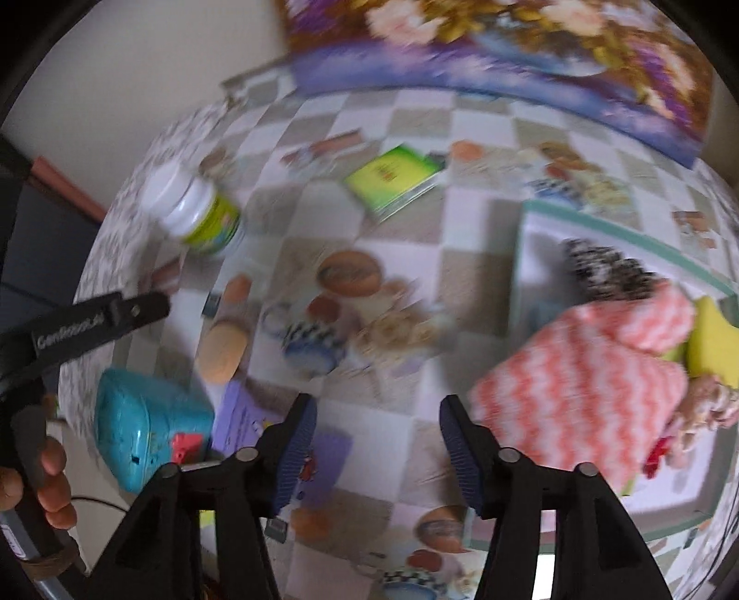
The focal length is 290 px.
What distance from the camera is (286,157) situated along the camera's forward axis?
0.264 metres

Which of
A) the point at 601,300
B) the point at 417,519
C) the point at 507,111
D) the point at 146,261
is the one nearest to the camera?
the point at 601,300

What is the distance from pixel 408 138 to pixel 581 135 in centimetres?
20.5

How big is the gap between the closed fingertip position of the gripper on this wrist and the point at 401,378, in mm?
58

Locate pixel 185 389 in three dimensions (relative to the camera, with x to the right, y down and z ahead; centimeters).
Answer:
(-17.7, 6.1, 21.8)

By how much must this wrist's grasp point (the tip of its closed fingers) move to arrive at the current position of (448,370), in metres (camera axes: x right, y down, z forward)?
(0.047, -0.006, 0.051)

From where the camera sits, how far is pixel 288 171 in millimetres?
256

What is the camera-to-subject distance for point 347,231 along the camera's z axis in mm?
221

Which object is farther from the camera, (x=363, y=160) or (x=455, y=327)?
(x=363, y=160)

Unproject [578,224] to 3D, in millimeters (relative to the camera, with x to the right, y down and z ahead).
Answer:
(153, -76, 163)

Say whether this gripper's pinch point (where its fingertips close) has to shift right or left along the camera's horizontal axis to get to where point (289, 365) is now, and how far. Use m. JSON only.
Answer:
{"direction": "left", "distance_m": 0.064}

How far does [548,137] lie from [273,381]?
352 mm

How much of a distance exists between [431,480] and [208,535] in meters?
0.219

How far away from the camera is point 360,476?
0.570ft

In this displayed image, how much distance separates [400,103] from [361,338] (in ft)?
0.898

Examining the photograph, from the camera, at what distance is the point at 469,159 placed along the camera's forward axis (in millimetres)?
216

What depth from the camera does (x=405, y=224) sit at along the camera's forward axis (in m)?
0.212

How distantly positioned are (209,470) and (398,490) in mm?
135

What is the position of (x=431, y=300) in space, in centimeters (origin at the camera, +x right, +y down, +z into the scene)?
(3.9, -1.7, 19.3)

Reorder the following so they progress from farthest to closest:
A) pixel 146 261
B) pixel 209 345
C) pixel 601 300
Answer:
pixel 146 261
pixel 209 345
pixel 601 300

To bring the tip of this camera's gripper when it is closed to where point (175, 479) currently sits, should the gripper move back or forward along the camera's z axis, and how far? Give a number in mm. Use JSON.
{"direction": "back", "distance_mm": 72}

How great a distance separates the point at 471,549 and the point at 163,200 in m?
0.309

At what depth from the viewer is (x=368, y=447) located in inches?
7.01

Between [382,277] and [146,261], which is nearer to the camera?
[382,277]

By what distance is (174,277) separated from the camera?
0.840ft

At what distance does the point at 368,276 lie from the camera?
20.7 centimetres

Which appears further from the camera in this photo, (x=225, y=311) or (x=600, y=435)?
(x=225, y=311)
